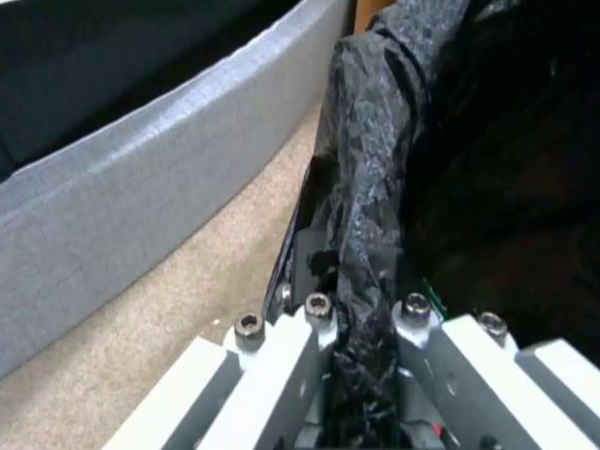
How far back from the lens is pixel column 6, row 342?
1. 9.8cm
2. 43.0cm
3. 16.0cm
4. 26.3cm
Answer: 2
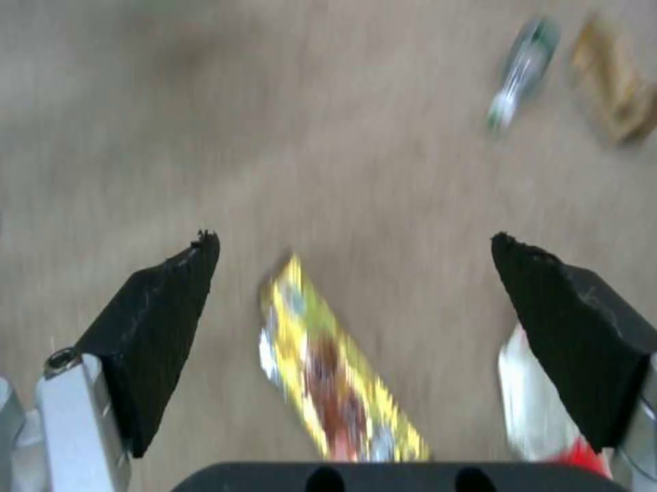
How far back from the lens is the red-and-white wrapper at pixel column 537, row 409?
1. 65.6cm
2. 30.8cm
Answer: 2
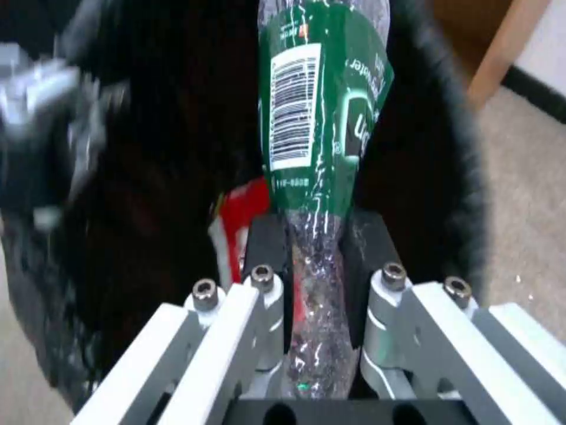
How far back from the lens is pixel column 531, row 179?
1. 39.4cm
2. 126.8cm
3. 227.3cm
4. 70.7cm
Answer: 4
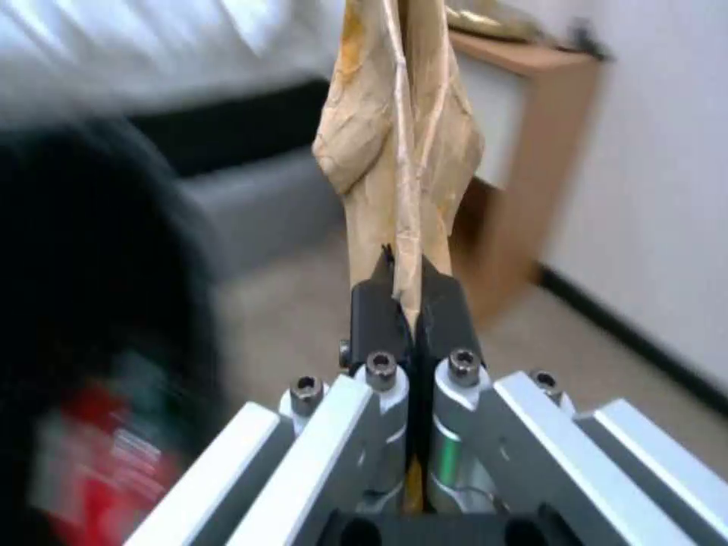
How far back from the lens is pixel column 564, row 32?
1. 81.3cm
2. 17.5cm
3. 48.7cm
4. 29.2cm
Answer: 1
